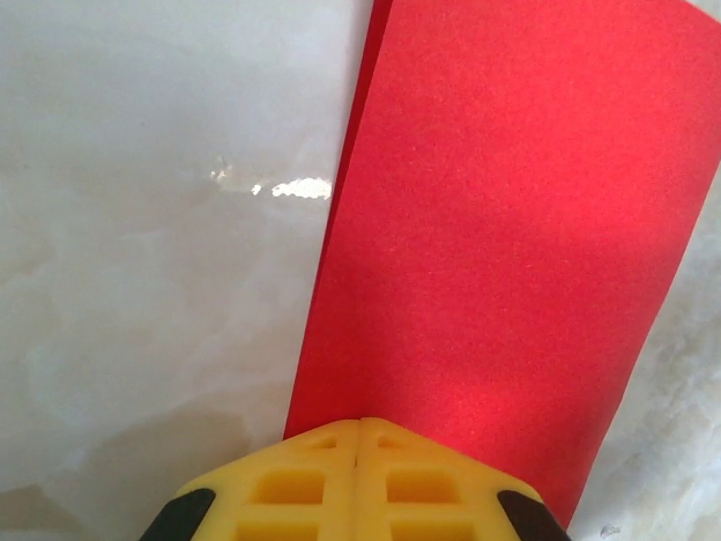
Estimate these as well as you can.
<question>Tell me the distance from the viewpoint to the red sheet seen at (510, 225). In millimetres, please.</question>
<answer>86 millimeters.</answer>
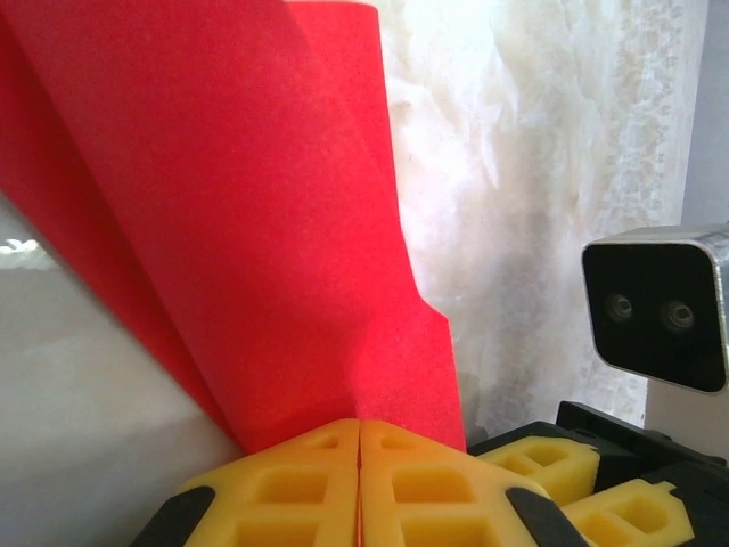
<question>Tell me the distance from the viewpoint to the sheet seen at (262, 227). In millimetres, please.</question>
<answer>72 millimeters.</answer>
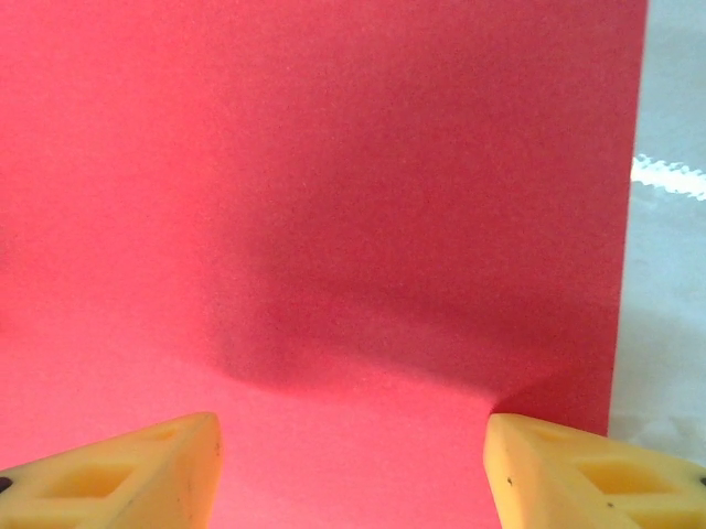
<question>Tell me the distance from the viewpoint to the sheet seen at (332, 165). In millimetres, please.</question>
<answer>78 millimeters.</answer>
